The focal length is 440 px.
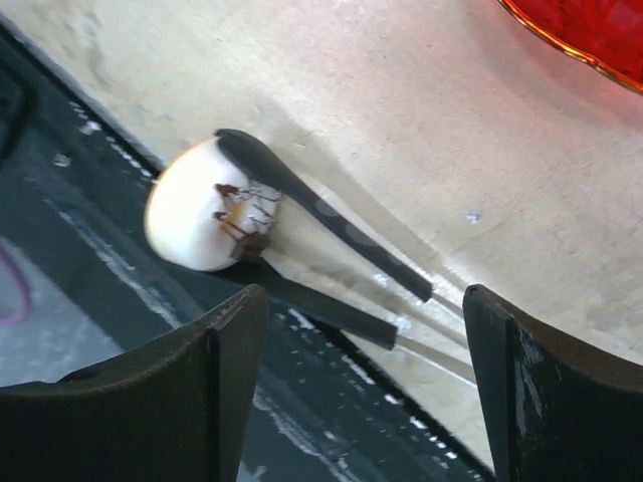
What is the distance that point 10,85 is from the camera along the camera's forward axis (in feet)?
0.917

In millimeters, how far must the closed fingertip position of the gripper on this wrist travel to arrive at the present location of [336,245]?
91

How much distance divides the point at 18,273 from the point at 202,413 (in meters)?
0.289

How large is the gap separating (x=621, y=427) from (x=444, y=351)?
181 mm

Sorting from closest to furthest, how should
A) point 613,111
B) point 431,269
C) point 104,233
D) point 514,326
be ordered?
point 514,326
point 613,111
point 431,269
point 104,233

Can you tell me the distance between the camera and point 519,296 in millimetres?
208

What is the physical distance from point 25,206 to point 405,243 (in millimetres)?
249

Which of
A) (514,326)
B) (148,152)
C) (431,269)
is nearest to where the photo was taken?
(514,326)

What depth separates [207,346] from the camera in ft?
0.324

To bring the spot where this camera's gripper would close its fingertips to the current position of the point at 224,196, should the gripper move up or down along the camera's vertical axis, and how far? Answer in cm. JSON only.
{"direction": "up", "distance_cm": 3.7}

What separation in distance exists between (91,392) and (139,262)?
237 mm

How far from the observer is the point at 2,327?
33.9 centimetres

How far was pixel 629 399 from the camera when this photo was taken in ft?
0.169

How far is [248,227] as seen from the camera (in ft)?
0.712

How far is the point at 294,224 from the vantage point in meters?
0.244

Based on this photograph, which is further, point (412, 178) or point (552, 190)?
point (412, 178)

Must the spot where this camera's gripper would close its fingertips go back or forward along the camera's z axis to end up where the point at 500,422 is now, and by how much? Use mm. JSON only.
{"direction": "back", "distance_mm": 42}

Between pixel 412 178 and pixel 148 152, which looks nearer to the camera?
pixel 412 178

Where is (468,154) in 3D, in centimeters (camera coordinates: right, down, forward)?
(7.0, -4.2, 20.3)

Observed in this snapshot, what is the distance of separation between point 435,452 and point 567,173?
0.168 metres

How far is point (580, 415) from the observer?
0.212 feet

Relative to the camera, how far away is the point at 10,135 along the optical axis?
0.291 m

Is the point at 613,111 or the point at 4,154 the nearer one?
the point at 613,111

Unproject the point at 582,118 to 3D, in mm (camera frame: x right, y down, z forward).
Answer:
(115, -54, 182)

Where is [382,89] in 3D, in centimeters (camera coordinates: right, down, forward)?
(3.0, -7.3, 21.1)

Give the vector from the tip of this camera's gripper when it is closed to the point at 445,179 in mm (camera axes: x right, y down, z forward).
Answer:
(46, -48, 60)

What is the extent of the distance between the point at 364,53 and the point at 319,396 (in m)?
0.191
